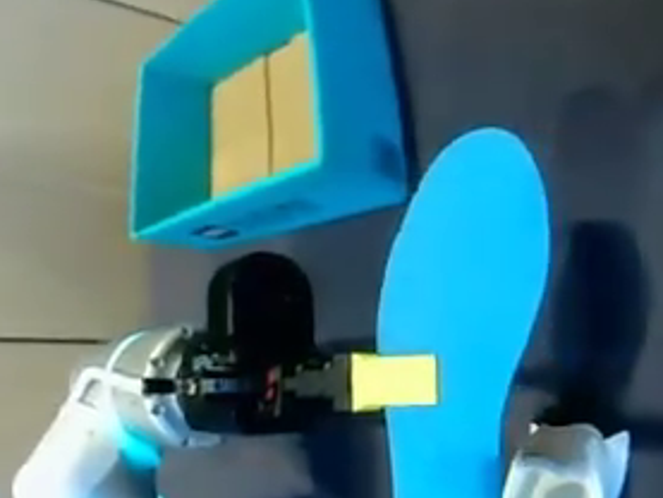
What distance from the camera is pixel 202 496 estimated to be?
0.719 metres

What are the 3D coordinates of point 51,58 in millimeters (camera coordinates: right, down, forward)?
(-1014, -804, 1653)

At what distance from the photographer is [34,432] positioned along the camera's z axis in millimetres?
1542

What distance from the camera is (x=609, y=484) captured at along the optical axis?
33.0cm

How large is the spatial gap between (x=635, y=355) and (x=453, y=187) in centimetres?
24.7

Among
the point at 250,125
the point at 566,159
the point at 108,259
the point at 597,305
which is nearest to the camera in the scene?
the point at 597,305

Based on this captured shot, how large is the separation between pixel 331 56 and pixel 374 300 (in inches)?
10.45

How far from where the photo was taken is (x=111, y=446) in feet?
1.116

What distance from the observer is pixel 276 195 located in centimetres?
51.7

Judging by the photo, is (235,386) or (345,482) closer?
(235,386)

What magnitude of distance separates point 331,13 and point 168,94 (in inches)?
14.26

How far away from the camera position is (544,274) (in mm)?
208

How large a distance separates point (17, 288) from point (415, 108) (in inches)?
62.92

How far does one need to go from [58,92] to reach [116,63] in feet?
0.907

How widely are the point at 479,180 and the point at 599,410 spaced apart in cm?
25.9

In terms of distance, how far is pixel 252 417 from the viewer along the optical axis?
27.2 centimetres

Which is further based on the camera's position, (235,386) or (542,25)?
(542,25)

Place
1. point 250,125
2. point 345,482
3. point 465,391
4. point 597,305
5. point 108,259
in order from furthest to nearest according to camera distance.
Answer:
point 108,259
point 250,125
point 345,482
point 597,305
point 465,391

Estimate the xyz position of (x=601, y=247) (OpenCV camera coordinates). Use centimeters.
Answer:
(24.0, -1.4, 40.2)

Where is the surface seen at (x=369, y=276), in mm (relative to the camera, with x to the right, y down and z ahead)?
(43, 30, 570)

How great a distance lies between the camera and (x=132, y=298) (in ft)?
6.252

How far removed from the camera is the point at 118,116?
74.35 inches

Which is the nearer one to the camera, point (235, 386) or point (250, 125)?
point (235, 386)
